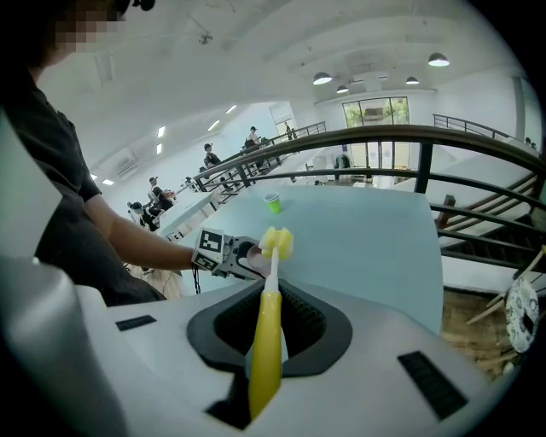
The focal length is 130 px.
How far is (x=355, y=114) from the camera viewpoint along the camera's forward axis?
4007mm

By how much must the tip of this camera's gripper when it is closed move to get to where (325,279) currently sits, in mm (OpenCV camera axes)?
(153, 116, 205)

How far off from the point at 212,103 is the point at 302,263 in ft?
12.049

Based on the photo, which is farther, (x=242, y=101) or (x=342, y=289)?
(x=242, y=101)

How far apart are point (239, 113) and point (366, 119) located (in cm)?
538.7

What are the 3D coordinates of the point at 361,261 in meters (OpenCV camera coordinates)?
(0.253, 0.125, 0.307)

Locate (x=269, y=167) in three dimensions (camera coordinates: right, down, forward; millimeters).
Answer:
(-80, -1754, 4385)

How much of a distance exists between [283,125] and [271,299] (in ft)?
19.321

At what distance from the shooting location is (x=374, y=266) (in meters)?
0.279

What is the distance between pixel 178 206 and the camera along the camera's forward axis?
6.100 ft

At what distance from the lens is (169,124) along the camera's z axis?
185.9cm

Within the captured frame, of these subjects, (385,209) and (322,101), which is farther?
(322,101)

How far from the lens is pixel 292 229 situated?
0.511 meters

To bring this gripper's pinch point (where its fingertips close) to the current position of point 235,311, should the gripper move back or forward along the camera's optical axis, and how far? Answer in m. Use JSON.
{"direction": "back", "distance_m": 0.040}

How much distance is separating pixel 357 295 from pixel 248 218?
0.588 metres

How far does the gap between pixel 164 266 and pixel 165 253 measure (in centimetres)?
3.8

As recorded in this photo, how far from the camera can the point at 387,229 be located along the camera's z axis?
1.116ft

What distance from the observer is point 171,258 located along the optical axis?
10.54 inches

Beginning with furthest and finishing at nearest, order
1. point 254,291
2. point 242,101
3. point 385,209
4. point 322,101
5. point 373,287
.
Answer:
point 322,101 > point 242,101 > point 385,209 > point 373,287 > point 254,291

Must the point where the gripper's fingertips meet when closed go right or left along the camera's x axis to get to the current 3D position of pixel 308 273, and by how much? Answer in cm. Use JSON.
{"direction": "right", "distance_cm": 11.3}

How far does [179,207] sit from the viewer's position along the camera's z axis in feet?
5.780

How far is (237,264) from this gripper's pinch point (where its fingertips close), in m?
0.220

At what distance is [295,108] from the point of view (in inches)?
164.98

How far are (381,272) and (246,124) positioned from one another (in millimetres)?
6183

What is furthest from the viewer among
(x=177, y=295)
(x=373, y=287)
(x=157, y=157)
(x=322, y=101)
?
(x=322, y=101)

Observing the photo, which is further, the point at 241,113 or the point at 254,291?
the point at 241,113

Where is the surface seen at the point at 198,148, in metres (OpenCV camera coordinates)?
(-3.079, -2.912, 4.608)
